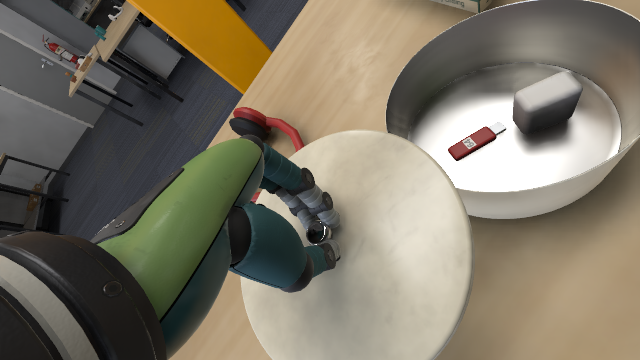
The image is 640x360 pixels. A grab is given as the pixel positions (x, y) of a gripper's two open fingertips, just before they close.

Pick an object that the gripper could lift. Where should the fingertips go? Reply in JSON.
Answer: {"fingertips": [[517, 88], [575, 133]]}

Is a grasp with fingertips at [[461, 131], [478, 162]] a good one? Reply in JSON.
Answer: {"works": true}

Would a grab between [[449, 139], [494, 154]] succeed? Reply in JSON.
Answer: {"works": true}

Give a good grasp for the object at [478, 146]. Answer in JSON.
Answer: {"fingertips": [[461, 126], [487, 162]]}

